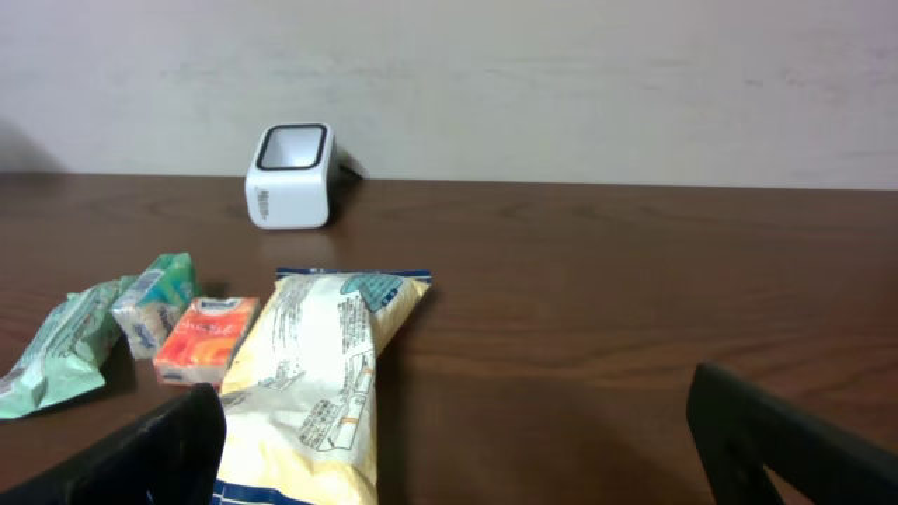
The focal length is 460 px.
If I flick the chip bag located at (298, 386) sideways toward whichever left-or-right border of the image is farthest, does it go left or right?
Right.
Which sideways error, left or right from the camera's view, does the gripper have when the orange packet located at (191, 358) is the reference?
Right.
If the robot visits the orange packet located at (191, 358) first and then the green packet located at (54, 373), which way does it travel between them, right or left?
Left.
